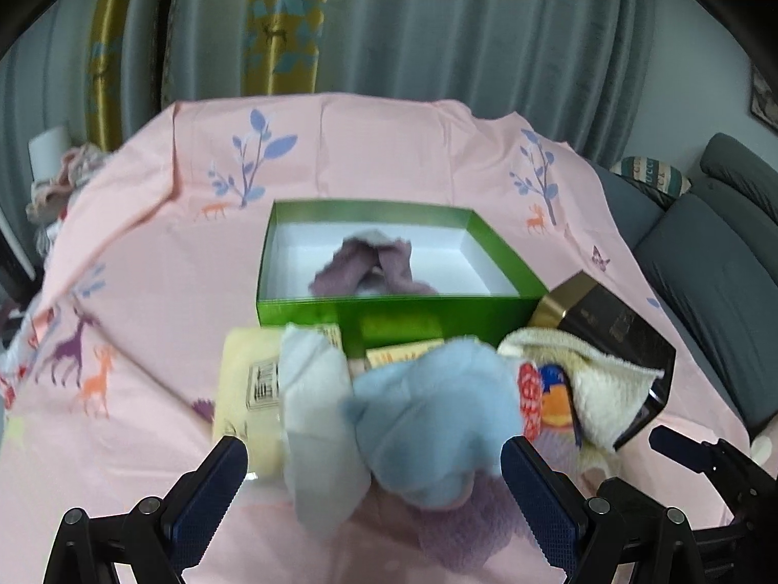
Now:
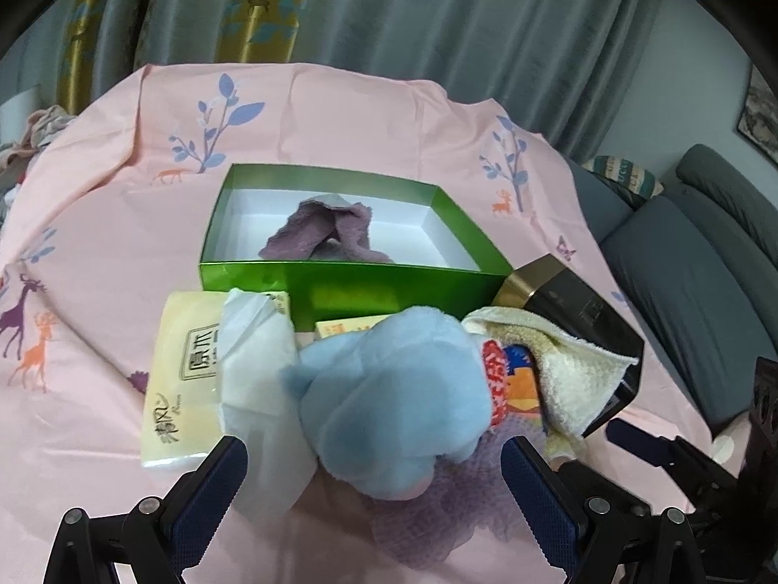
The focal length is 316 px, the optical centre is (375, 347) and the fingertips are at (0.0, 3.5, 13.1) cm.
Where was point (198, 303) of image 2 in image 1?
[257, 339]
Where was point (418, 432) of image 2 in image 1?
[458, 451]
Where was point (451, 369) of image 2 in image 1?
[486, 395]
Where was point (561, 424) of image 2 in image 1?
[592, 437]
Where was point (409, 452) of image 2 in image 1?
[451, 468]
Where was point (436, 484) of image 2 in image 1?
[477, 496]
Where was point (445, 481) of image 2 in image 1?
[485, 493]
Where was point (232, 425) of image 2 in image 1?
[297, 449]
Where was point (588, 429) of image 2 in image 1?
[619, 441]
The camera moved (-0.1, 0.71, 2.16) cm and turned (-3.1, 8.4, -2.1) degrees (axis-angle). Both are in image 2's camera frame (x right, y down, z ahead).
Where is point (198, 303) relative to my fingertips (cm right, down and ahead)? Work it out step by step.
In image 1: (257, 339)
Lens distortion: too large to triangulate
Estimated depth ≈ 17.8 cm
Right of the camera ≈ -11.3 cm
Down from the camera ≈ -2.8 cm
From the fingertips = (right, down, depth) - fingertips = (-11.3, -2.8, 17.8) - (0.0, 3.5, 13.1) = (-11.3, -6.3, 4.7) cm
Would closing now pinch that exact spot? no
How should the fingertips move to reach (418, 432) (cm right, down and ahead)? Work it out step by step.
In image 1: (458, 451)
Lens distortion: too large to triangulate
Estimated depth ≈ 11.6 cm
Right of the camera = (x - centre x) * depth / focal length = (418 - 375) * 11.6 / 316 = 1.6 cm
Down from the camera = (y - centre y) * depth / focal length = (432 - 347) * 11.6 / 316 = 3.1 cm
From the fingertips = (right, down, depth) - fingertips = (1.6, 3.1, 11.6) - (0.0, 3.5, 13.1) = (1.6, -0.4, -1.5) cm
Would closing now pinch that exact spot? yes
